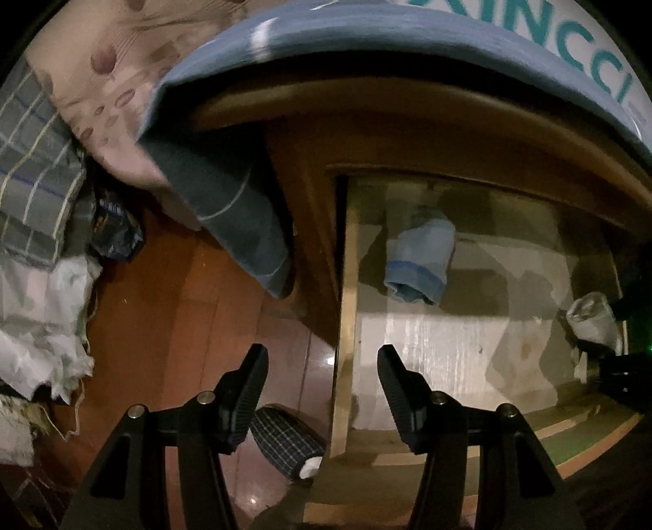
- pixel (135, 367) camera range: 51cm
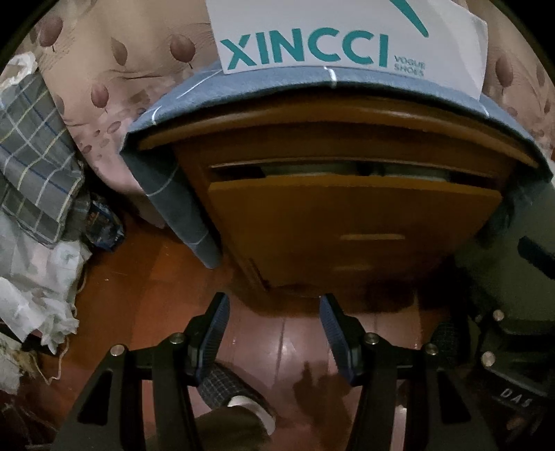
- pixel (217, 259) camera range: 39cm
